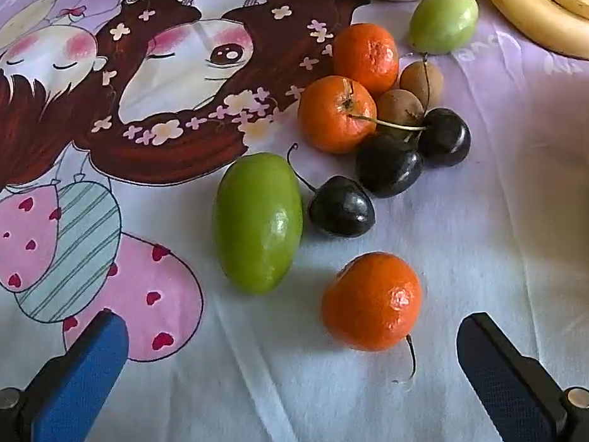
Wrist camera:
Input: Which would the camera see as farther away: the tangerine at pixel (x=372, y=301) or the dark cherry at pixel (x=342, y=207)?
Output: dark cherry
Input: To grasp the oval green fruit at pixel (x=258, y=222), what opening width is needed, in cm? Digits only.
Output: 3.5
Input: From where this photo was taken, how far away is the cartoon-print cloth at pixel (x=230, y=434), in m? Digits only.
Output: 0.128
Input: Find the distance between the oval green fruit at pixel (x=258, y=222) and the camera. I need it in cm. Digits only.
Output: 14.0
